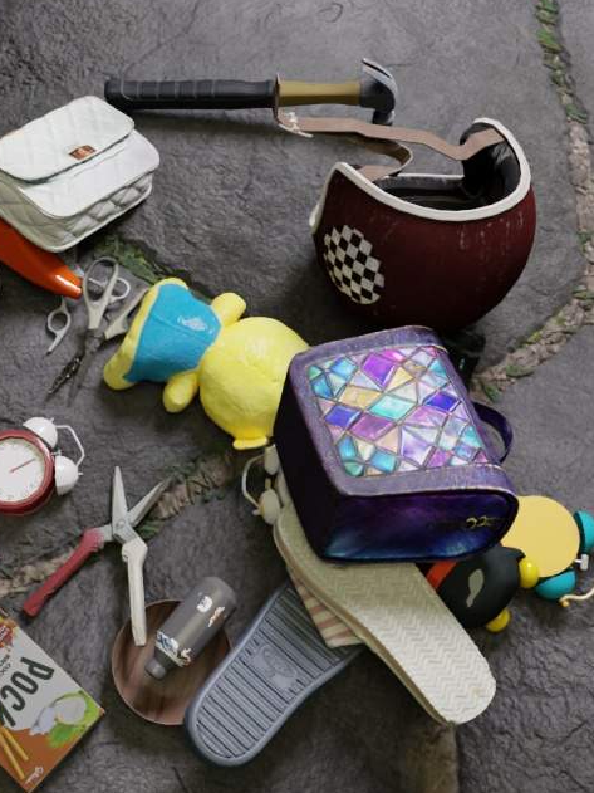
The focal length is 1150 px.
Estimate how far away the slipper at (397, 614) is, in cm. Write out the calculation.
Edges: (283, 507), (488, 706)
Real span across the view ≈ 27.5 cm
Apparent span = √((488 − 283)² + (706 − 507)²) = 286 px
Depth = focal length × real span ÷ apparent span = 1150 × 27.5 ÷ 286 = 110.6 cm
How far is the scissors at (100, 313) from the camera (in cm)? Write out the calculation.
Edges: (129, 272), (45, 400)
Real span across the view ≈ 16.5 cm
Apparent span = √((129 − 45)² + (400 − 272)²) = 153 px
Depth = focal length × real span ÷ apparent span = 1150 × 16.5 ÷ 153 = 124.0 cm
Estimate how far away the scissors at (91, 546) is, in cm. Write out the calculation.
Edges: (169, 480), (130, 627)
Real span across the view ≈ 15.3 cm
Apparent span = √((169 − 130)² + (627 − 480)²) = 152 px
Depth = focal length × real span ÷ apparent span = 1150 × 15.3 ÷ 152 = 115.8 cm
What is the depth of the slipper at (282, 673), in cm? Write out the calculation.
Edges: (315, 624), (196, 751)
Real span across the view ≈ 16.8 cm
Apparent span = √((315 − 196)² + (751 − 624)²) = 174 px
Depth = focal length × real span ÷ apparent span = 1150 × 16.8 ÷ 174 = 111.0 cm
